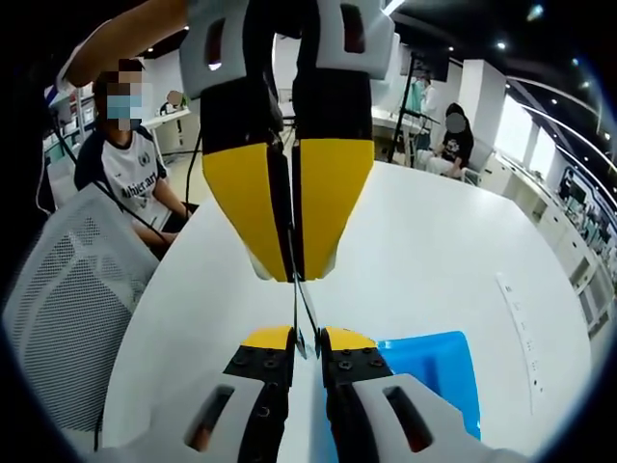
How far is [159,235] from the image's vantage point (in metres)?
0.53

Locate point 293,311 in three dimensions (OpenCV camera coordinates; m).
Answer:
(-0.019, 0.083, 0.214)

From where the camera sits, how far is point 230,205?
2.24 inches

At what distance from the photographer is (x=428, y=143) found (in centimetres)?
193.8

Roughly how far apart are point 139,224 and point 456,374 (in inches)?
32.73

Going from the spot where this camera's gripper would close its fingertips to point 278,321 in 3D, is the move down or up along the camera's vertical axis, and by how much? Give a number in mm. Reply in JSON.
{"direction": "down", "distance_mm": 30}

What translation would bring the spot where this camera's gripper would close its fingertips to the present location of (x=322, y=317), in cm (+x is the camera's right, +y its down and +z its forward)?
(0.9, 2.8, 8.5)

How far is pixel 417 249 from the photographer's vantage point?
0.30 meters

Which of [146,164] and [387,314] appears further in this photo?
[146,164]

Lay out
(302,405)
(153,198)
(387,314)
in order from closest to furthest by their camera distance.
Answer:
(302,405) → (387,314) → (153,198)

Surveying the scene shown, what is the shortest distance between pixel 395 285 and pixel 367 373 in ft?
0.68

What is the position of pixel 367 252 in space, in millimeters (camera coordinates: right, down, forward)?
(84, 24, 292)

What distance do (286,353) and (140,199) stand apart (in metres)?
0.76

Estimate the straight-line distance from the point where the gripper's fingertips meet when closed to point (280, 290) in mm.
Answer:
115

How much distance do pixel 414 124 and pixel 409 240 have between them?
197.8cm

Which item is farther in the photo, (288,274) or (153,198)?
(153,198)

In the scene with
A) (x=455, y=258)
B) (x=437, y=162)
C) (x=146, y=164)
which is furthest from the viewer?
(x=437, y=162)

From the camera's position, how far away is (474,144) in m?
1.48

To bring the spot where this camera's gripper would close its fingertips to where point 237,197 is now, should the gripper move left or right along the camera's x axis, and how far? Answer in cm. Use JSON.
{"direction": "left", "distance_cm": 2.5}

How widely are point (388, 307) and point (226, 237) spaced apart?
24.7 cm

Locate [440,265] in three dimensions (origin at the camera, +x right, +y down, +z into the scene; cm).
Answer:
(20.8, 4.8, 27.9)

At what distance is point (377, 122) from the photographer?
1.72 meters

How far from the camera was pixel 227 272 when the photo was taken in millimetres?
245

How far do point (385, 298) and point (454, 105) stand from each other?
2080 millimetres

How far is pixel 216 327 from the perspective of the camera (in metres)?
0.19

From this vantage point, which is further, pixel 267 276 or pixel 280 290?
pixel 280 290

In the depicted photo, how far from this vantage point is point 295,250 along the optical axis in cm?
7.0
